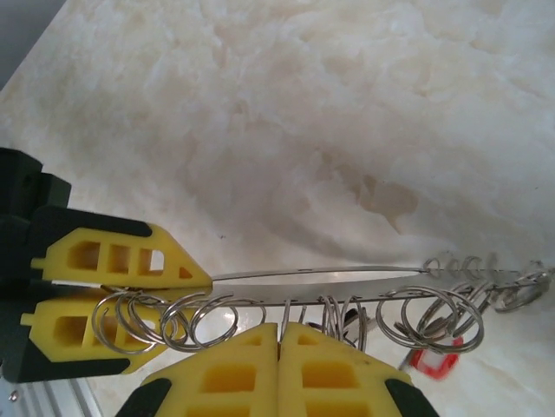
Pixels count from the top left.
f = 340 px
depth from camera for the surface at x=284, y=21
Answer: 29.4 cm.
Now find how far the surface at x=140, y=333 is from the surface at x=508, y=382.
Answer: 18.4 cm.
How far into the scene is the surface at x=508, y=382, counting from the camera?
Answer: 17.6 cm.
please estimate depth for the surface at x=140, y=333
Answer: 13.0 cm.
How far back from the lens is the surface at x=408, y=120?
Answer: 23.0 cm.
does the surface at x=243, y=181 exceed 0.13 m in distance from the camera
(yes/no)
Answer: Yes.
